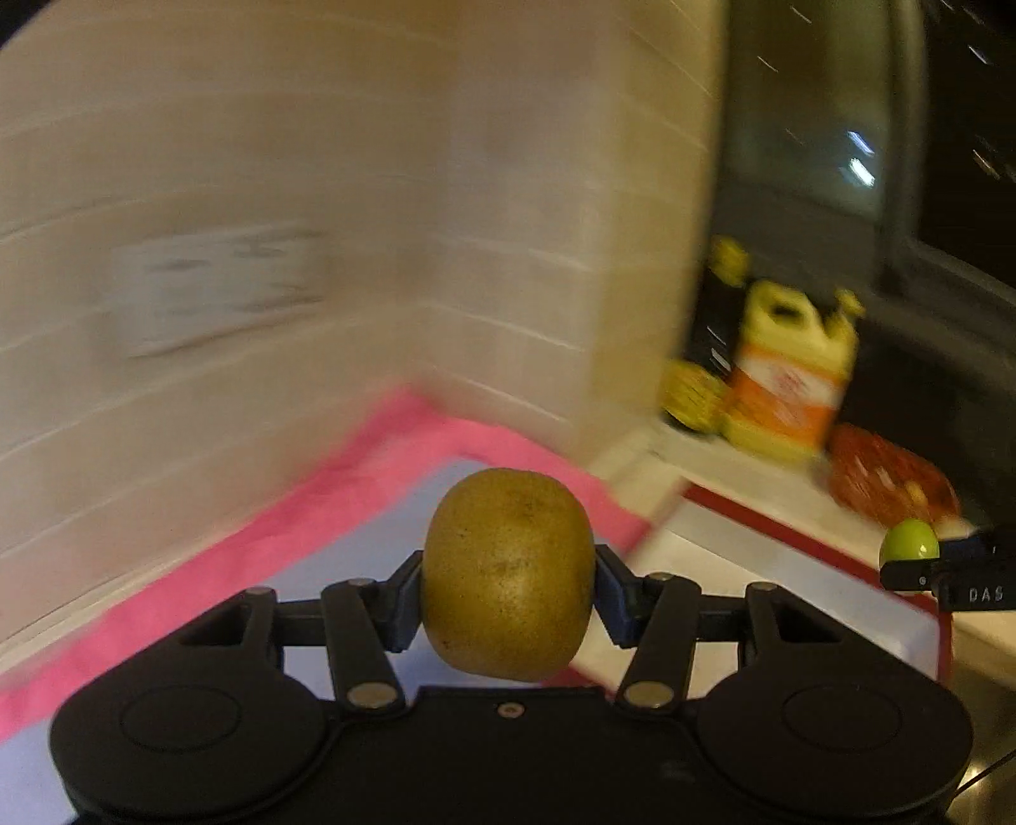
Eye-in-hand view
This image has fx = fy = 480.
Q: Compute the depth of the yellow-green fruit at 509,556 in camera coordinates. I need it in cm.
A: It's 11.9 centimetres away.
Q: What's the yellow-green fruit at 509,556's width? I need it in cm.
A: Best guess: 4.8 centimetres.
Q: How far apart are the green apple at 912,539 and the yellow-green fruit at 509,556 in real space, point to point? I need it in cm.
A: That's roughly 25.1 centimetres.
